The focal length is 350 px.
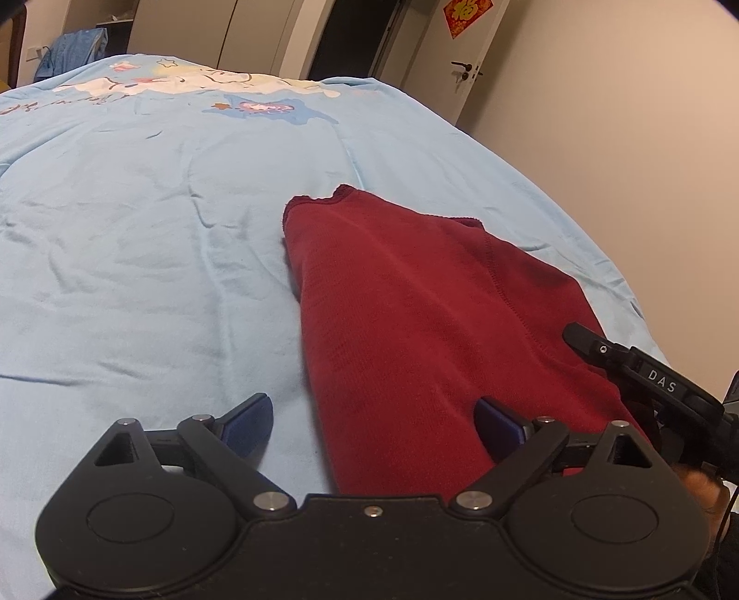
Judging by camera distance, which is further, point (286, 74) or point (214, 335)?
point (286, 74)

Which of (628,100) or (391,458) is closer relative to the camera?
(391,458)

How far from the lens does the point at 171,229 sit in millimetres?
217

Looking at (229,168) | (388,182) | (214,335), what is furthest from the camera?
(388,182)

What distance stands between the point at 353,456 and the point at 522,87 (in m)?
2.499

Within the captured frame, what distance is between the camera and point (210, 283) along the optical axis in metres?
0.191

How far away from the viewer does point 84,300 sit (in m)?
0.147

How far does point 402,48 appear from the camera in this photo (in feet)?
10.108

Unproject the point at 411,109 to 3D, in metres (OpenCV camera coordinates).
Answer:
(0.102, -0.624, 0.904)

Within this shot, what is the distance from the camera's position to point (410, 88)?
7.717ft

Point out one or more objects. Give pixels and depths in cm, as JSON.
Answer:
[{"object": "light blue bed sheet", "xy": [138, 258], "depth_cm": 18.6}, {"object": "dark red knitted garment", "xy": [415, 314], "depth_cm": 17.8}]

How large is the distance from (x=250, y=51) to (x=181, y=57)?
54.3 centimetres

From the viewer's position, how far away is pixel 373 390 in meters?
0.135

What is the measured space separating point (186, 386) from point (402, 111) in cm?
97.2

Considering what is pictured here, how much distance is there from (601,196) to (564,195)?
24.9cm

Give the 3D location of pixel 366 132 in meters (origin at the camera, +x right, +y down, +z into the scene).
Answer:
(-0.019, -0.343, 0.579)

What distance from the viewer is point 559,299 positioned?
267 mm

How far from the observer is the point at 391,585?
4.4cm
